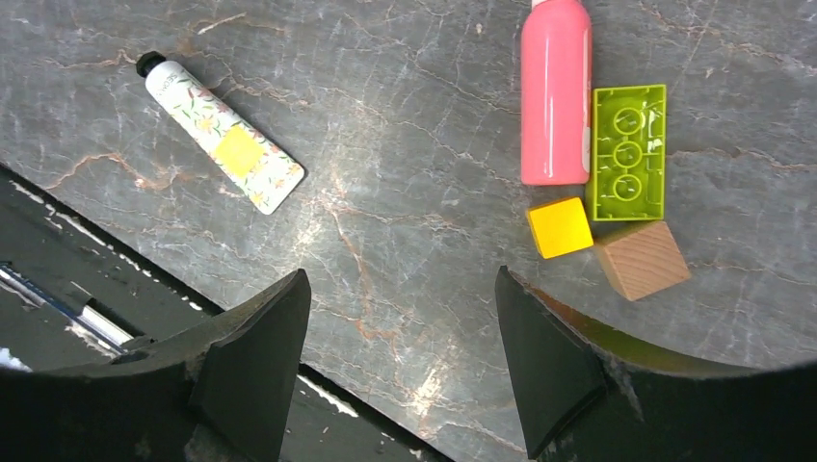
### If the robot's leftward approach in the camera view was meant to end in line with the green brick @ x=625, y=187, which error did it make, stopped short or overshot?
overshot

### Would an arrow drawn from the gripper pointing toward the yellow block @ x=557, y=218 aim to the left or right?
right

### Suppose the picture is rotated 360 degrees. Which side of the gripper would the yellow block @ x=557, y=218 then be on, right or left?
right

